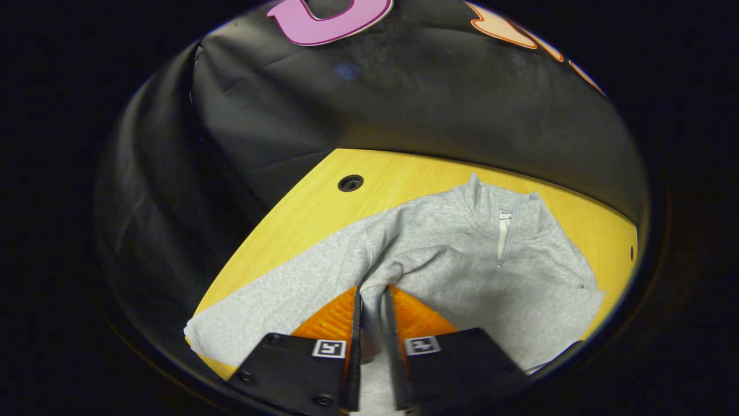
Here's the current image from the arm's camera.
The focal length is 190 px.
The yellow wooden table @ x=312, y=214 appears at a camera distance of 344 mm.
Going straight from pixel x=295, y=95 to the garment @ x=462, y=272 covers 471 mm.
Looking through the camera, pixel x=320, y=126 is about 378 mm away.
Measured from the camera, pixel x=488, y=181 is 309 mm away.
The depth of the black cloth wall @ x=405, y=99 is 275 mm.
